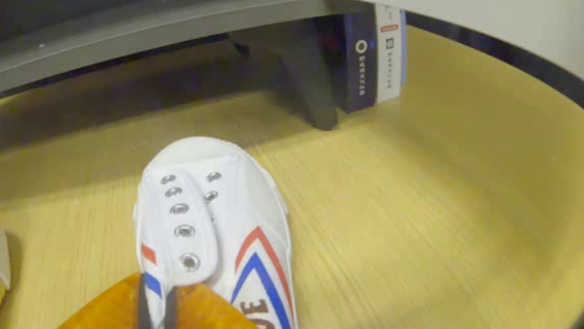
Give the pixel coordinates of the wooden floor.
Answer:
(442,243)

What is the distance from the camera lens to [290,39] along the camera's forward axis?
234 mm

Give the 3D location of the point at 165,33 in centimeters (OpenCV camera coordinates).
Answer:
(-7.1, -9.1, 17.3)

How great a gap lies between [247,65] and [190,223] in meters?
0.345

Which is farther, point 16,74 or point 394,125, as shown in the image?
point 394,125

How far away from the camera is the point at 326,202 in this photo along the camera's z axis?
0.728 feet

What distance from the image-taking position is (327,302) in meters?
0.161

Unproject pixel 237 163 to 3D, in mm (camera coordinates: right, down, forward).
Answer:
(-31, -1, 185)

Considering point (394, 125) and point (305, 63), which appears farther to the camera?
point (394, 125)

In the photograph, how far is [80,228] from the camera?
19.5 centimetres

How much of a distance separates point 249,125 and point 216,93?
0.091 meters

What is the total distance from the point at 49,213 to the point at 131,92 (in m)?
0.240

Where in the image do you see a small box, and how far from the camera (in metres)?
(373, 59), 0.290 metres

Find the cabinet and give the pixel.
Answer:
(73,39)

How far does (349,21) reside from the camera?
0.832 feet

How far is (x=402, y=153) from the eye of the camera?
263 millimetres

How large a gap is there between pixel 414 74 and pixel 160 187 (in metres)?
0.349

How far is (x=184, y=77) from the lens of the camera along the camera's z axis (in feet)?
1.351

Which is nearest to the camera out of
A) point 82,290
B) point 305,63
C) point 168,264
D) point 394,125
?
point 168,264

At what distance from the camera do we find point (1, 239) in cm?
14.5
